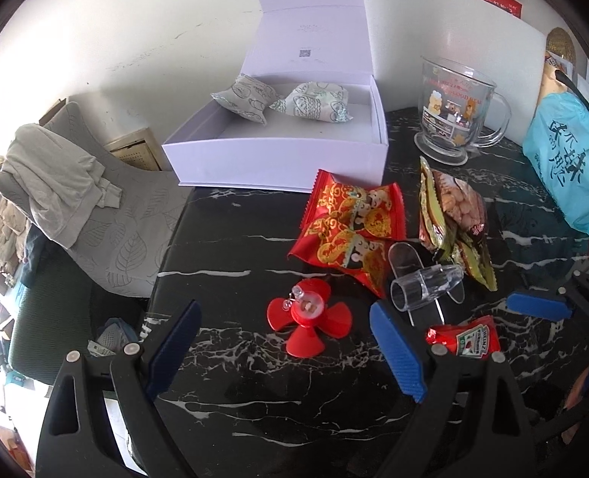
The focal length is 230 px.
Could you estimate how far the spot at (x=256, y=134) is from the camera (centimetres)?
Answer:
29.2 cm
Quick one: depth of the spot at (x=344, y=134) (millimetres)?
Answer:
269 mm
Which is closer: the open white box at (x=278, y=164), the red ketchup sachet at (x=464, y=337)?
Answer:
the red ketchup sachet
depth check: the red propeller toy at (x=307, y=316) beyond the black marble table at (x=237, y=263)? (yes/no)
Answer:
no
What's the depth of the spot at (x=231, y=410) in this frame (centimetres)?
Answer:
11.8 cm
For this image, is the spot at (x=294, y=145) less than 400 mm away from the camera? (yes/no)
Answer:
yes
